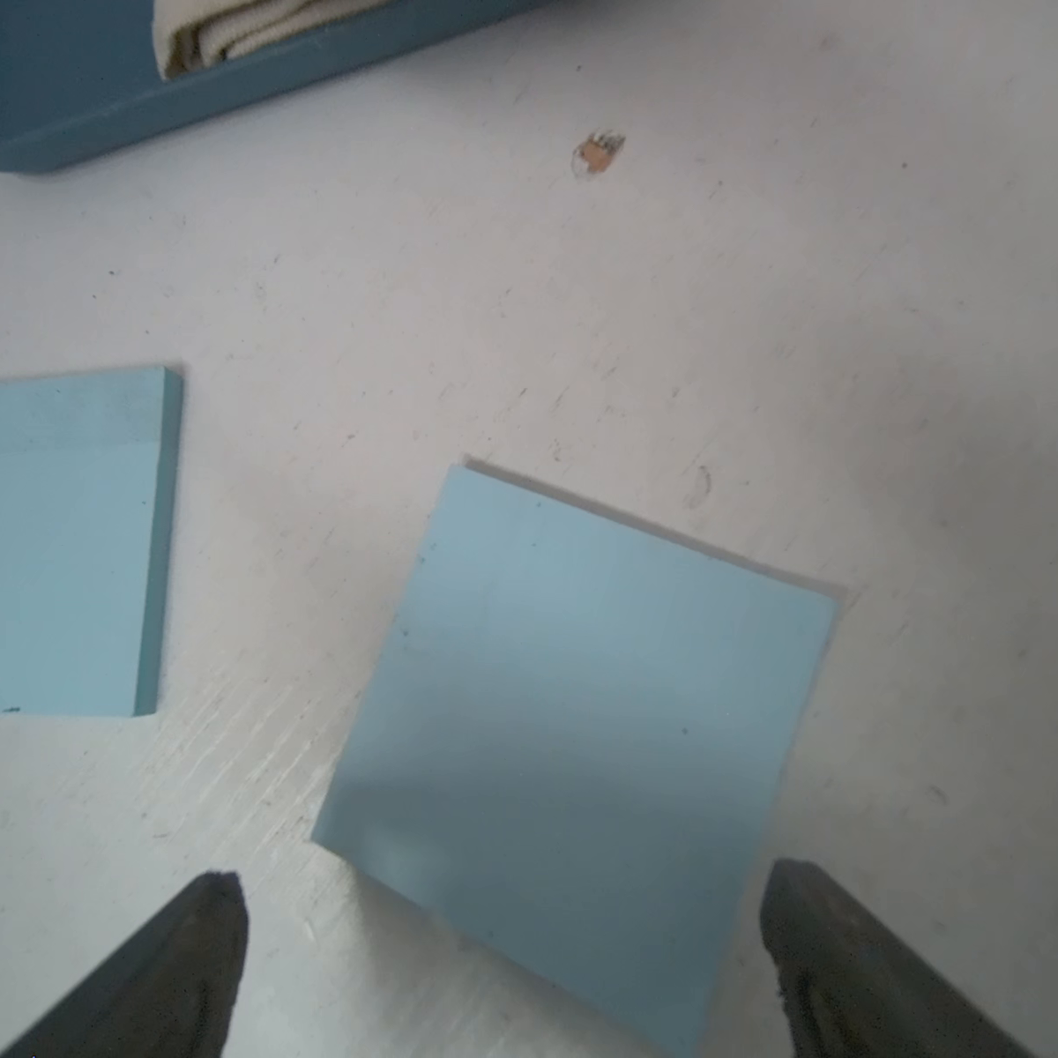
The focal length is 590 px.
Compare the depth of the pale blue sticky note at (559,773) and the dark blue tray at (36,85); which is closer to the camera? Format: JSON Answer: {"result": "pale blue sticky note"}
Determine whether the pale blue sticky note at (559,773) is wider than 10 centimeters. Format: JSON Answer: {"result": false}
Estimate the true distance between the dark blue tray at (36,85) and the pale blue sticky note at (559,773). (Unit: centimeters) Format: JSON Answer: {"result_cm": 23.2}
